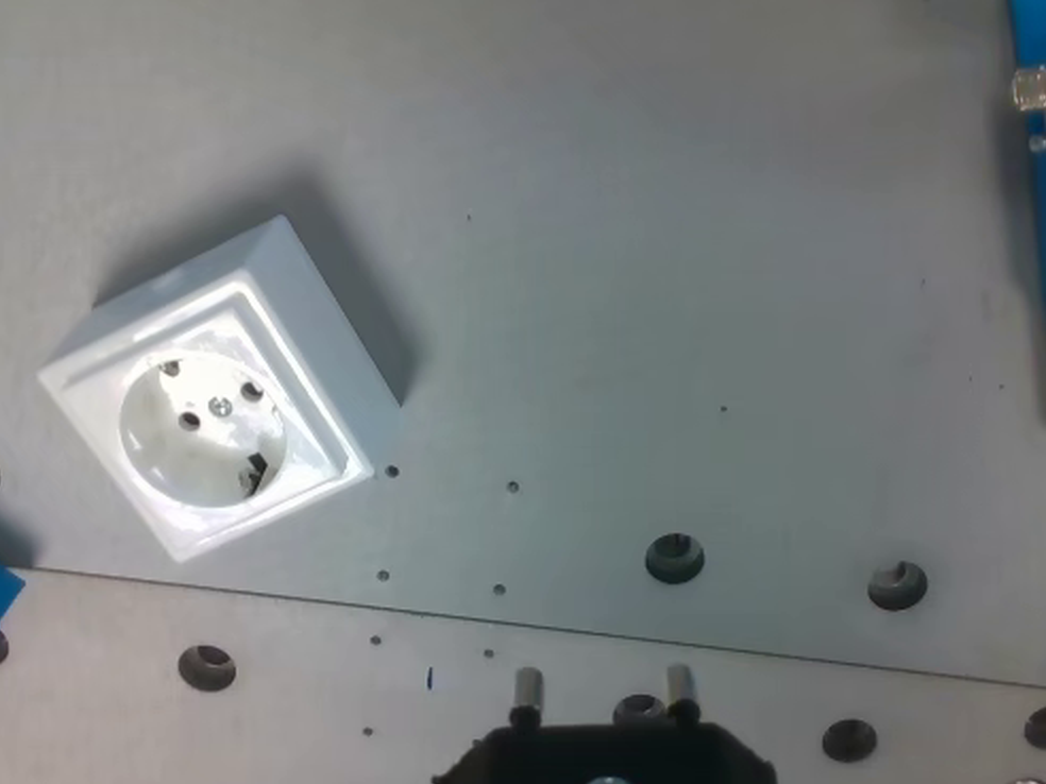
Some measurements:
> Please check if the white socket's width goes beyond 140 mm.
nope
